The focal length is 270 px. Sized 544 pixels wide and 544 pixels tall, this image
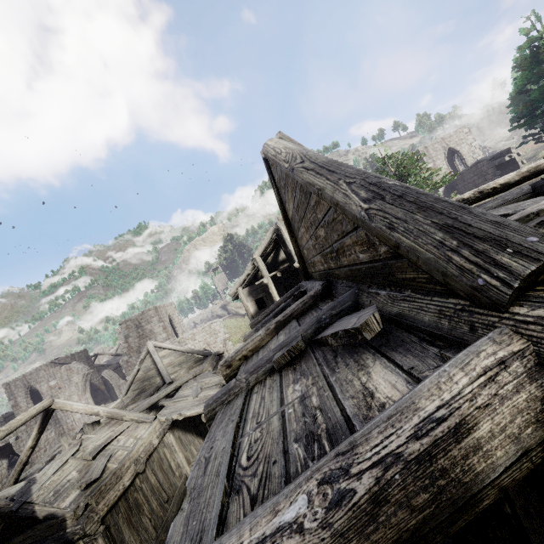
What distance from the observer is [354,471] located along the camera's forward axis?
1.03 meters

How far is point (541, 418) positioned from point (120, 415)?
15783 mm

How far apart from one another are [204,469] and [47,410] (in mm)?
15950

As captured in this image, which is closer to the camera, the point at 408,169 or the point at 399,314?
the point at 399,314

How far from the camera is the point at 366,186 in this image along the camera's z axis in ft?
7.18

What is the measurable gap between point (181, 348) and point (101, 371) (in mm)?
29271

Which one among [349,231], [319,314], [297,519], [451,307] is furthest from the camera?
[319,314]

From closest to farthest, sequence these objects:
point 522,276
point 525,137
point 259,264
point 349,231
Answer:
1. point 522,276
2. point 349,231
3. point 259,264
4. point 525,137

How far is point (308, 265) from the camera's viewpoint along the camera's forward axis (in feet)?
26.5

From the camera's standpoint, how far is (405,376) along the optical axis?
1.52m

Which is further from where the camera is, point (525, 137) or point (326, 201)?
point (525, 137)

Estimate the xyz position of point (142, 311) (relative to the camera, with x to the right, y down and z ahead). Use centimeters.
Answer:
(-1437, 438, 3016)

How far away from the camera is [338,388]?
1877 millimetres

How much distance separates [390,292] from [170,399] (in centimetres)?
1549

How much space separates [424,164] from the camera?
20.4 m

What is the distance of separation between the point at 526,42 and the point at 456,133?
10491mm

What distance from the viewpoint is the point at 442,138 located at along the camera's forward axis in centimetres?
2998

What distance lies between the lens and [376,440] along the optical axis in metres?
1.07

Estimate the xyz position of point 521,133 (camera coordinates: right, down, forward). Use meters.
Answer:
(61.51, -34.06, 67.06)

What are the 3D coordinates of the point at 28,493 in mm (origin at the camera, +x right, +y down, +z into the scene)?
(-7890, 7174, 8812)

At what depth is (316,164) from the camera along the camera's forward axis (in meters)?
3.13

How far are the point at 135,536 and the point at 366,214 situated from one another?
1323 cm
